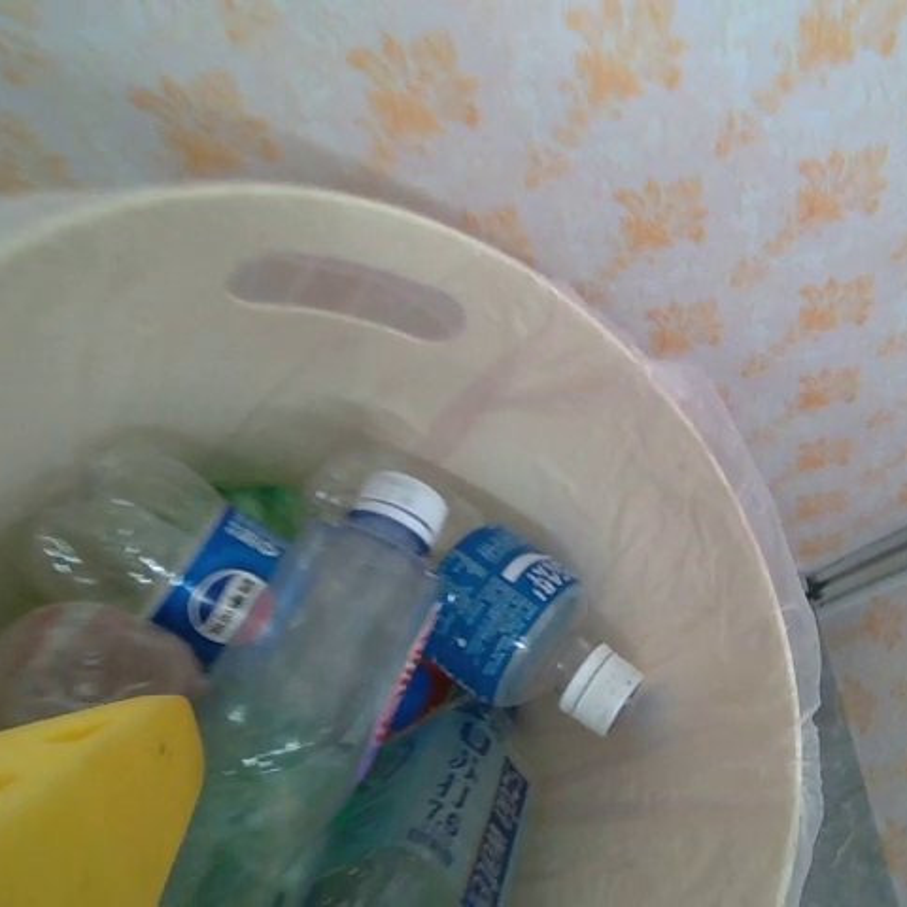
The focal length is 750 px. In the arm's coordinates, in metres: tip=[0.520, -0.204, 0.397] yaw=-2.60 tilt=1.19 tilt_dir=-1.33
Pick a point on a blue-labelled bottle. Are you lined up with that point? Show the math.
Blue-labelled bottle: pixel (511, 633)
Where the gripper would land if lowered straight down: (211, 877)
Offset right in the image ≈ 0.083 m
Offset up in the image ≈ 0.086 m
Image right, in the arm's axes = (cos(yaw), sin(yaw)) = (cos(-2.60), sin(-2.60)) = (-0.857, -0.516)
Image up, in the arm's axes = (-sin(yaw), cos(yaw)) = (0.516, -0.857)
Move = offset right × image right + offset up × image up = 0.083 × (-0.857, -0.516) + 0.086 × (0.516, -0.857) = (-0.027, -0.117) m
Goal = tip + move = (0.520, -0.204) + (-0.027, -0.117) = (0.493, -0.321) m
Distance to move = √((-0.027)² + (-0.117)²) = 0.120 m
Lined up (within 0.02 m)? 0.120 ≥ 0.02, so no
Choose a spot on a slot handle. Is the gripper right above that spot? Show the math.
Slot handle: pixel (346, 297)
Where the gripper would land if lowered straight down: (211, 877)
Offset right in the image ≈ -0.011 m, after correcting for the viewing angle (in raw pixels, the point is right of the landing spot)
Offset up in the image ≈ 0.187 m
Image right, in the arm's axes = (cos(yaw), sin(yaw)) = (cos(-2.60), sin(-2.60)) = (-0.857, -0.516)
Image up, in the arm's axes = (-sin(yaw), cos(yaw)) = (0.516, -0.857)
Move = offset right × image right + offset up × image up = -0.011 × (-0.857, -0.516) + 0.187 × (0.516, -0.857) = (0.106, -0.155) m
Goal = tip + move = (0.520, -0.204) + (0.106, -0.155) = (0.626, -0.359) m
Distance to move = √(0.106² + (-0.155)²) = 0.188 m
Lined up (within 0.02 m)? 0.188 ≥ 0.02, so no
